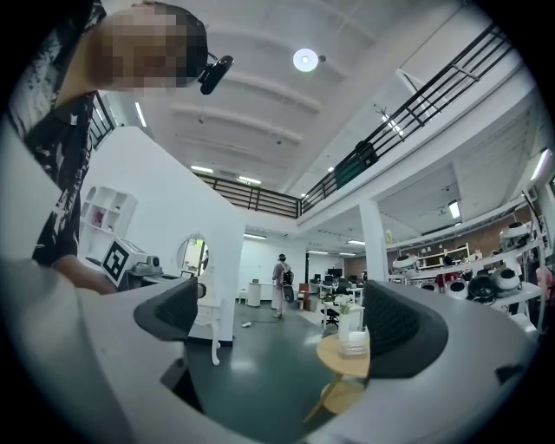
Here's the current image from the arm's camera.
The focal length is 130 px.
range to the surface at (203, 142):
5.12 meters.
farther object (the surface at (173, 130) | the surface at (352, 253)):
The surface at (352, 253).
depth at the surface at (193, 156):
6.01 meters.
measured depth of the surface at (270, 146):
5.46 meters.
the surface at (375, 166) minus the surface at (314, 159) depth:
-2.65 meters.
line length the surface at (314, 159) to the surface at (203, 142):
5.03 meters.
